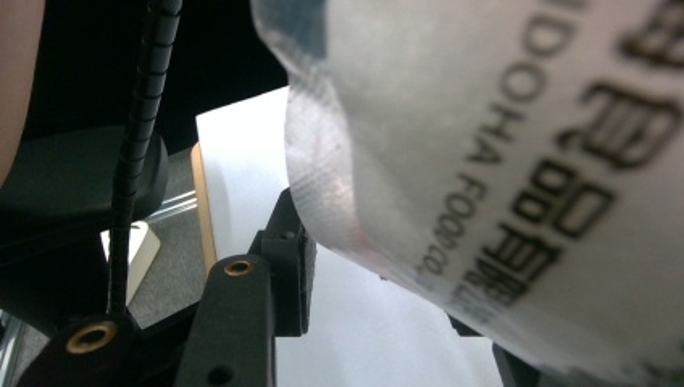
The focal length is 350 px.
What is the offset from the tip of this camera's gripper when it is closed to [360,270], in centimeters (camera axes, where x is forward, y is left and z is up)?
(10.3, -0.3, -4.1)

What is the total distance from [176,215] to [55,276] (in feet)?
3.453

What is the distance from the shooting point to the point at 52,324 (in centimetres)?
25.3

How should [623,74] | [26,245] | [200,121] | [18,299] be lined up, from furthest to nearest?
1. [200,121]
2. [18,299]
3. [26,245]
4. [623,74]

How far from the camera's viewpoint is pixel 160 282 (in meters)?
1.048

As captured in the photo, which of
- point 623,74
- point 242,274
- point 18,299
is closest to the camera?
point 623,74

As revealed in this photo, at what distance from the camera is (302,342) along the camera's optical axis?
193 mm

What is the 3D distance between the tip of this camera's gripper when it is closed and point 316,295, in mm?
114

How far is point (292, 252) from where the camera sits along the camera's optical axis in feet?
0.266

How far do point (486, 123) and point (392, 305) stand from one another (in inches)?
6.79

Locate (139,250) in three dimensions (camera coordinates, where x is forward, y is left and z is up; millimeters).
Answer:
(1032, 597, -171)

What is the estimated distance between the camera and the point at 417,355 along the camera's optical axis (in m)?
0.179

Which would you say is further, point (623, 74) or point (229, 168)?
point (229, 168)

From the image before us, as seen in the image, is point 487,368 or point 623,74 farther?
point 487,368

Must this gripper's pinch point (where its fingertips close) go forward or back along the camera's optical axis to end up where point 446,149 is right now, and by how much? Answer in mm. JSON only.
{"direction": "back", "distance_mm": 67}

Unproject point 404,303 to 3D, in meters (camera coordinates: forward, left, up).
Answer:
(0.196, -0.035, -0.062)

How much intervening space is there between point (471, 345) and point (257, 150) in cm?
21.9

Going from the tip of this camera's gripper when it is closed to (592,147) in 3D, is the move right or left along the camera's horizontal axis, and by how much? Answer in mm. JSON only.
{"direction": "right", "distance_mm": 17}

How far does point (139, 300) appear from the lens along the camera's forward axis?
1.015 metres

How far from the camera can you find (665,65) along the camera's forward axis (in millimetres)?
31

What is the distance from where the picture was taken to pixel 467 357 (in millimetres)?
174

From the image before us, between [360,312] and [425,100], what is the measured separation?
173 mm

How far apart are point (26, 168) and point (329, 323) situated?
7.76 inches

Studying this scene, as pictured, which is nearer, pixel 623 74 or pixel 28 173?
pixel 623 74

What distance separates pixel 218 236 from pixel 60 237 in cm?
9.0

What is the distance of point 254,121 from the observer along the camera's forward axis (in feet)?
1.079

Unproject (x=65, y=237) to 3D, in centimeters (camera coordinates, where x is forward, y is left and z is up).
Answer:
(19.8, 15.7, -2.5)
